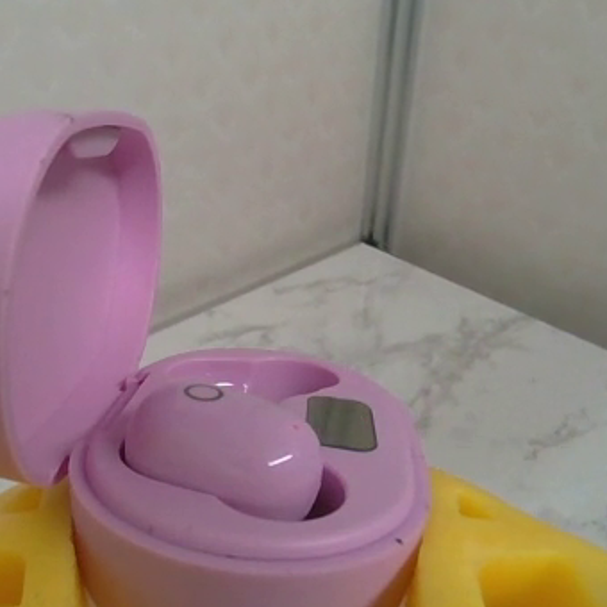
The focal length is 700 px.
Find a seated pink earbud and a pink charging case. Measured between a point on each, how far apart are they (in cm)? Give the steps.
Seated pink earbud: at (229, 445), depth: about 6.9 cm
Pink charging case: at (41, 272), depth: about 8.5 cm
Offset across the image: about 2.9 cm
Depth offset = 8.5 - 6.9 = 1.6 cm
Distance = sqrt(offset across the image^2 + depth offset^2) = sqrt(2.9^2 + 1.6^2) = 3.3 cm
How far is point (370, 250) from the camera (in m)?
0.865
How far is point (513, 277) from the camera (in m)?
0.814
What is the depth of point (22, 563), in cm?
6.8
